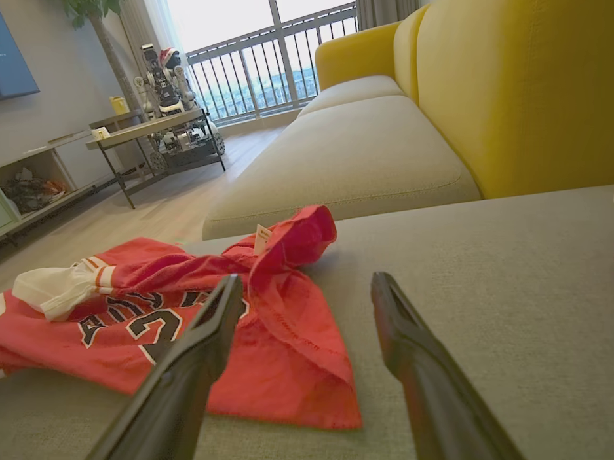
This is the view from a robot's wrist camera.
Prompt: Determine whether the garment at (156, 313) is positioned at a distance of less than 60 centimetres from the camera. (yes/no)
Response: yes

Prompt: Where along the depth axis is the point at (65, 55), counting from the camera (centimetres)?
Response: about 226.8 centimetres

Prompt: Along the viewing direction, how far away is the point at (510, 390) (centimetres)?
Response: about 16.8 centimetres

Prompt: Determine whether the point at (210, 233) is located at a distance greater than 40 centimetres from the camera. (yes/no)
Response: yes

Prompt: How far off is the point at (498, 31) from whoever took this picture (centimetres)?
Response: about 42.5 centimetres

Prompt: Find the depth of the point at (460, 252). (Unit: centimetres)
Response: about 28.5 centimetres

